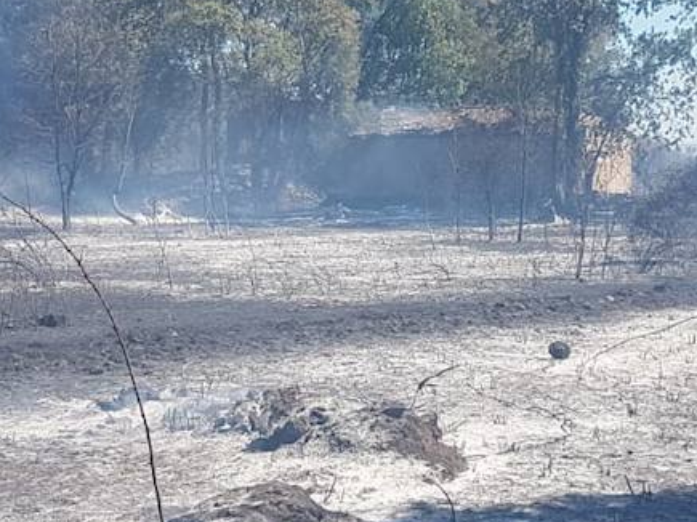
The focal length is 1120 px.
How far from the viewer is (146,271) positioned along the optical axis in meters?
21.2

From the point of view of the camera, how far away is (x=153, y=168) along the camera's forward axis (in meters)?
49.7

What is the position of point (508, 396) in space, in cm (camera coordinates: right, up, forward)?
(150, -124, 1026)

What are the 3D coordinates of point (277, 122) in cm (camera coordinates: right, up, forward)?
(-273, 568, 4625)

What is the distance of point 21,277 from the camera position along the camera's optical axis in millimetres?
18310

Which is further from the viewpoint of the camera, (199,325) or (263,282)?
(263,282)

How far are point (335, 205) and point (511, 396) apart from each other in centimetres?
3259

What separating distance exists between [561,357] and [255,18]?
3150cm

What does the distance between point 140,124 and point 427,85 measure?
40.1 feet

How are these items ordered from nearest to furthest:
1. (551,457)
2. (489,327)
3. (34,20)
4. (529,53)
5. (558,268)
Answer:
(551,457) < (489,327) < (558,268) < (529,53) < (34,20)

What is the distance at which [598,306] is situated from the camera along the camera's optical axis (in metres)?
16.0

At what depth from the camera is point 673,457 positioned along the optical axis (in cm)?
815

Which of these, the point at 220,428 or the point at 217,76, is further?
the point at 217,76

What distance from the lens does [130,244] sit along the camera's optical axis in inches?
1090

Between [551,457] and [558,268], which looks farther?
[558,268]

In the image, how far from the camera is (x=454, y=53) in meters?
45.6

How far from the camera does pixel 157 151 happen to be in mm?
49851

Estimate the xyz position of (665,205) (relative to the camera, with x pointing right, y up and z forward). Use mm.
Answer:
(7296, 1274, 25027)

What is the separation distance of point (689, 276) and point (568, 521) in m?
14.4

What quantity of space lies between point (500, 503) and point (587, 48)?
116 feet

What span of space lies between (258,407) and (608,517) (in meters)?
3.67

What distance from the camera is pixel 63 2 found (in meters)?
44.3

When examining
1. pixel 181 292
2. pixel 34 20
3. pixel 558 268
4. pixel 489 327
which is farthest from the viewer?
pixel 34 20
